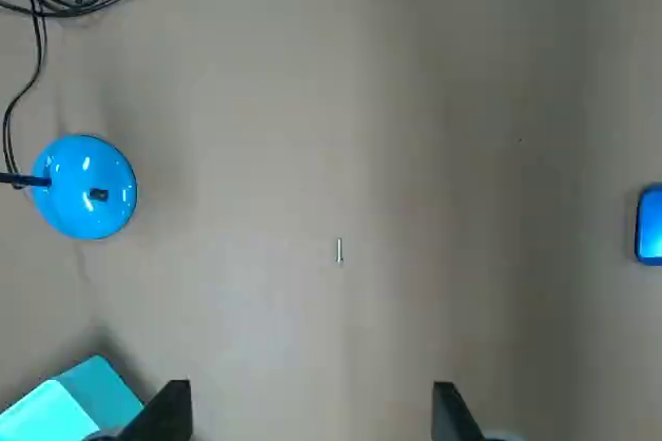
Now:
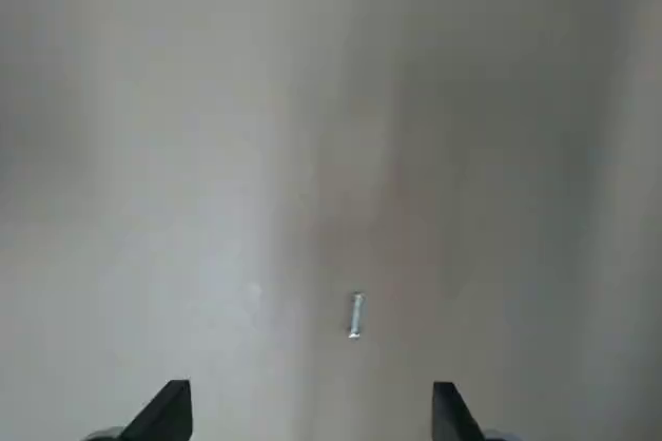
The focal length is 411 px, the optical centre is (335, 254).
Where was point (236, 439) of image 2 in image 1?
[286, 330]
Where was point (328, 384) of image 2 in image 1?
[333, 292]
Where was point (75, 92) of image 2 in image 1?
[185, 151]
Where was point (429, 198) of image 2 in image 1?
[373, 182]
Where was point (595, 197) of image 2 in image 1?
[463, 171]
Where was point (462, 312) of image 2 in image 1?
[401, 242]
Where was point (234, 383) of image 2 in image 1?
[281, 297]
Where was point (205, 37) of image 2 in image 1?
[248, 116]
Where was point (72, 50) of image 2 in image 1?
[183, 131]
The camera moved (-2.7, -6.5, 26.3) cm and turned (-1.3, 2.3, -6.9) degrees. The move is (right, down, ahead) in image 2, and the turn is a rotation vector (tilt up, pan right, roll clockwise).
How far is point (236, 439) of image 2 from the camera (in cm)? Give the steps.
In image 1: (286, 330)
Lens distortion: small
With the camera's turn undone = (286, 330) rotated by (1.3, -2.3, 6.9) degrees = (261, 313)
Shift in y = 313 − 439 = -126 px
Pixels from centre = 313 − 254 = 59 px
Depth = (focal length × move down − pixels from centre × move ahead) ÷ shift = (411 × (-6.5) − 59 × 26.3) ÷ (-126) = (-2671.5 − 1551.7) ÷ (-126) = -4223.2 ÷ (-126) = 33.5 cm
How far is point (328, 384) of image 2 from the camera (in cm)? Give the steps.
In image 1: (333, 292)
Lens distortion: small
With the camera's turn undone = (333, 292) rotated by (1.3, -2.3, 6.9) degrees = (313, 281)
Shift in y = 281 − 384 = -103 px
Pixels from centre = 281 − 254 = 27 px
Depth = (focal length × move down − pixels from centre × move ahead) ÷ shift = (411 × (-6.5) − 27 × 26.3) ÷ (-103) = (-2671.5 − 710.1) ÷ (-103) = -3381.6 ÷ (-103) = 32.8 cm
